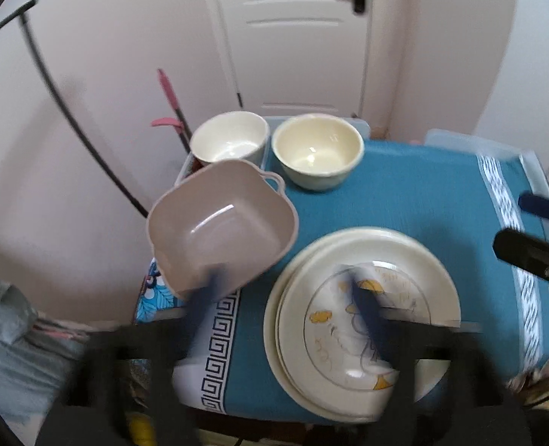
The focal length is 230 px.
Is there a cream bowl in this image? (Y/N)
Y
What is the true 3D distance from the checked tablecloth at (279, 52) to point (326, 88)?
Not found
Find a white bowl and give the pixel.
(229, 141)
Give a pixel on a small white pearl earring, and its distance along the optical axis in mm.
Small white pearl earring not found
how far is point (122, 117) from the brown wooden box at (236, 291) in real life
Not in frame
